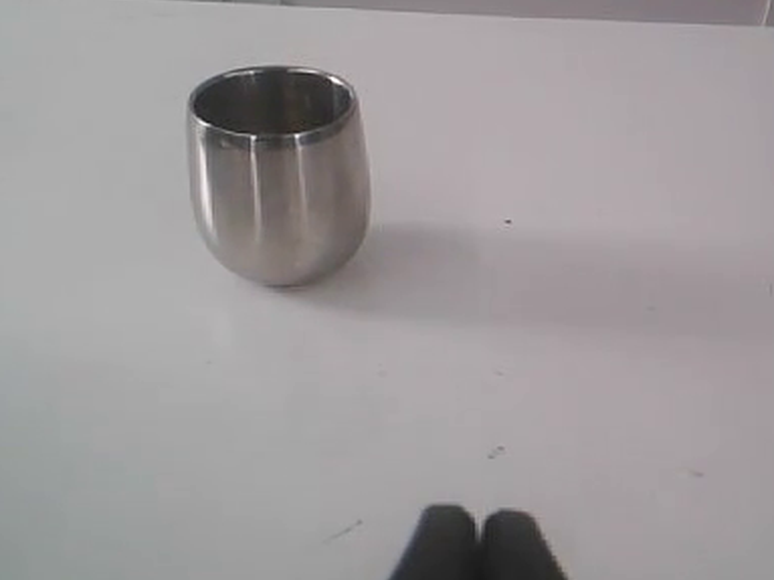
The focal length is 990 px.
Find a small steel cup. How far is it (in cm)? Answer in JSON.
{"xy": [263, 201], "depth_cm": 39.8}
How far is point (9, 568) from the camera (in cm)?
31.2
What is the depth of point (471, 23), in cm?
69.8
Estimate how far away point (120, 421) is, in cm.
36.6
